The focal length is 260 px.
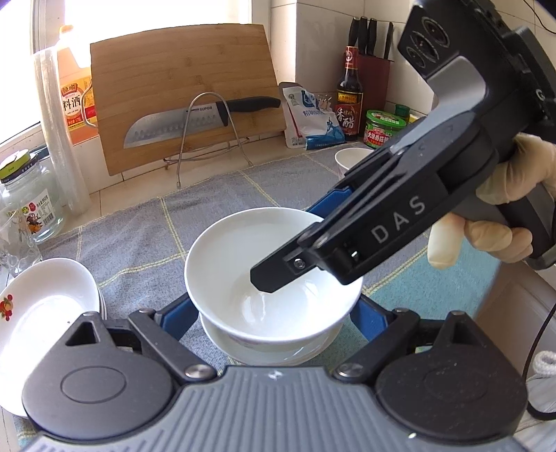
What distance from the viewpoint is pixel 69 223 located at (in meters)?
0.347

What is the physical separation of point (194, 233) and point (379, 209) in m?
0.287

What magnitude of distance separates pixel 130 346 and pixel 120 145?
1.238 feet

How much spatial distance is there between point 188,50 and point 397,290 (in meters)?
0.504

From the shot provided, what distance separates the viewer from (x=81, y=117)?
0.338 metres

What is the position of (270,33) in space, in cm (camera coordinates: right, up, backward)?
(-1.3, 53.4, -54.3)

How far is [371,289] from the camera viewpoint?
10.30 inches

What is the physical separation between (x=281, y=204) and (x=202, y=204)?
0.117 m

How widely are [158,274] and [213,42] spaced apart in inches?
16.74

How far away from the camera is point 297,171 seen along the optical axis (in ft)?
1.520

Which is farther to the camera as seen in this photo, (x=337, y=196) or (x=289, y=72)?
(x=289, y=72)

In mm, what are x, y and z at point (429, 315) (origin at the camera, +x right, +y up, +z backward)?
(164, -87, -231)

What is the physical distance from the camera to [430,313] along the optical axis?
0.763 ft

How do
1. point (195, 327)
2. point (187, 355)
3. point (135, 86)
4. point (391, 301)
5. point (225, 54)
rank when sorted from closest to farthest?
point (187, 355) → point (195, 327) → point (391, 301) → point (135, 86) → point (225, 54)

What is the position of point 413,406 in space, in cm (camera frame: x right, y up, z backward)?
(3.1, -3.9, -4.3)

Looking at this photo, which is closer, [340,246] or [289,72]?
[340,246]

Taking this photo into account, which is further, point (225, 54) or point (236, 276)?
point (225, 54)

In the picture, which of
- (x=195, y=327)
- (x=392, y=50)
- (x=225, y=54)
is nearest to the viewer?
(x=195, y=327)

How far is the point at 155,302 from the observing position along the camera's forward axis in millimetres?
239

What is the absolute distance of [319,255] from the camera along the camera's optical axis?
91mm

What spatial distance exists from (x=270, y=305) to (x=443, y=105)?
0.549 ft

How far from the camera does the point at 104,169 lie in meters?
0.416

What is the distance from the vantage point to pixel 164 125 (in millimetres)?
376
